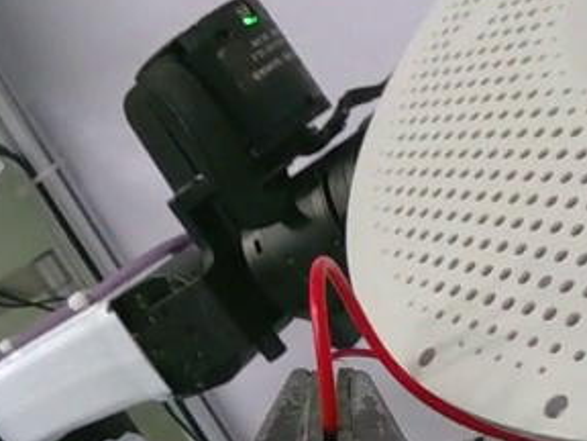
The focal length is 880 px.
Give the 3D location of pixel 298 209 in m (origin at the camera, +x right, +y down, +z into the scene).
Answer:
(0.002, -0.004, 0.325)

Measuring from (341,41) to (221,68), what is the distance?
1.214 feet

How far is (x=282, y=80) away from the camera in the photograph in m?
0.324

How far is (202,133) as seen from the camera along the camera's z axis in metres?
0.317

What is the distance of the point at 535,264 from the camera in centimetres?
13.1

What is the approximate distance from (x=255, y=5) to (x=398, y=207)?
0.585 ft

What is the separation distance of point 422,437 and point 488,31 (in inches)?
24.73

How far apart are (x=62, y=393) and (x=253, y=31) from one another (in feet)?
0.791

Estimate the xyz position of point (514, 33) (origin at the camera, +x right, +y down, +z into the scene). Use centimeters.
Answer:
(4.5, -3.8, 18.0)

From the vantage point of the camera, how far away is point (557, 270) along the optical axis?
0.413 ft

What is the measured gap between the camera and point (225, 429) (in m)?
0.813

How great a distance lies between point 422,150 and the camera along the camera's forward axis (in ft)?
0.592

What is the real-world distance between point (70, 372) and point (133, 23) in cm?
34.5

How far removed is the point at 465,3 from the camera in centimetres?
21.1

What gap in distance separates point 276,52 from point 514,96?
0.172 metres

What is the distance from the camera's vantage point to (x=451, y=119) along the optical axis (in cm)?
18.1

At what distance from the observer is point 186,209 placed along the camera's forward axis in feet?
1.125

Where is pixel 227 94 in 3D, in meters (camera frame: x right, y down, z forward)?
(-0.023, -0.043, 0.314)
